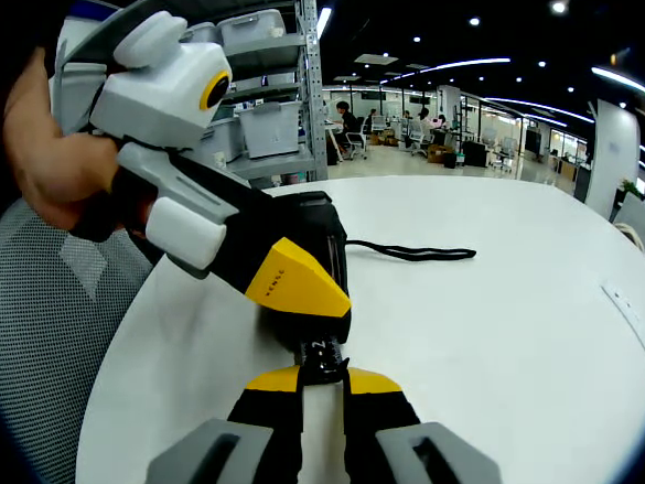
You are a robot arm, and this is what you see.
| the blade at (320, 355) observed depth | 0.120 meters |
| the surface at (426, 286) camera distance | 0.184 meters |
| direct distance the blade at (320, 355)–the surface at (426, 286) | 0.114 meters |
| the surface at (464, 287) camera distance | 0.177 meters |
